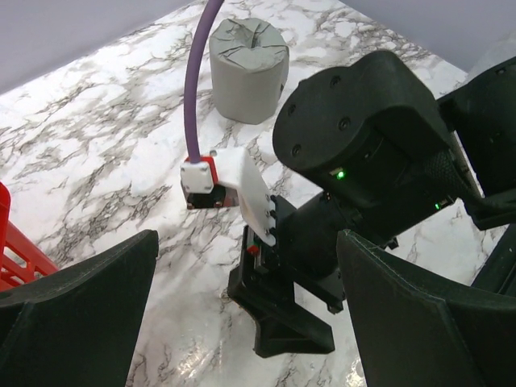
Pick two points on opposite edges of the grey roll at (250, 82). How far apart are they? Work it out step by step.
Physical size ≈ 14.5 cm
Edges: (247, 20), (253, 123)
Apparent size = √((253 - 247)² + (123 - 20)²) = 103 px
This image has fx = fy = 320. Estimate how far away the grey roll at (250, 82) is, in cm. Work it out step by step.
Distance from the camera = focal length × physical size / apparent size = 320 × 14.5 / 103 = 45.0 cm
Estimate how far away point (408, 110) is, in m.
0.129
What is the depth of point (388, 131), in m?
0.139
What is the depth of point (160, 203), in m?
0.432
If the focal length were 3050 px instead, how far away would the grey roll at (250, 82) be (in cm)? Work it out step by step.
Distance from the camera = focal length × physical size / apparent size = 3050 × 14.5 / 103 = 429.4 cm
